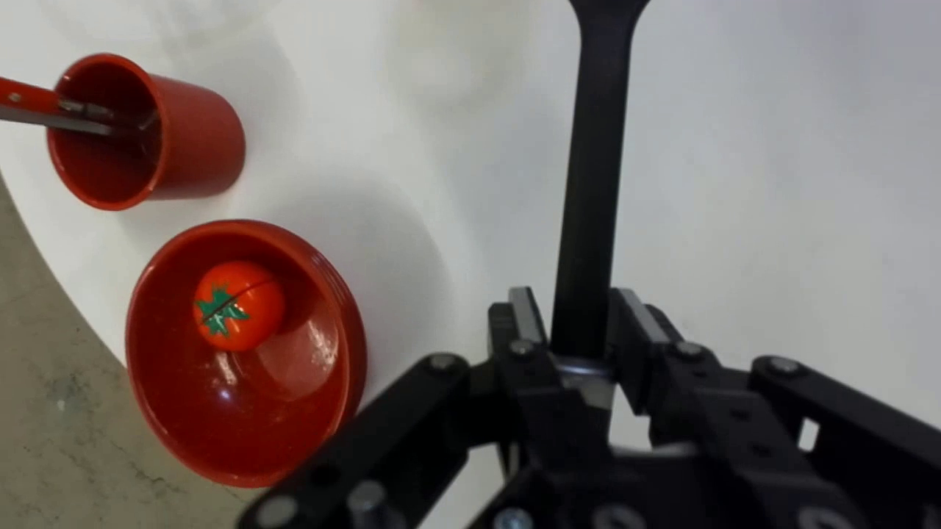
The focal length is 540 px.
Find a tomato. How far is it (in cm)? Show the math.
Pixel: (240, 305)
Opposite edges: (240, 261), (240, 351)
Span in pixels = 351 - 261 = 90 px
Real span ≈ 5.5 cm
Depth = focal length × real span / span in pixels = 540 × 5.5 / 90 = 33.0 cm
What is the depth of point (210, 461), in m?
0.358
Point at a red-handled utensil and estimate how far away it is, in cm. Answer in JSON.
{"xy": [29, 100], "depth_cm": 29.6}
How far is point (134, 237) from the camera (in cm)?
43.2
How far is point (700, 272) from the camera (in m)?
0.318
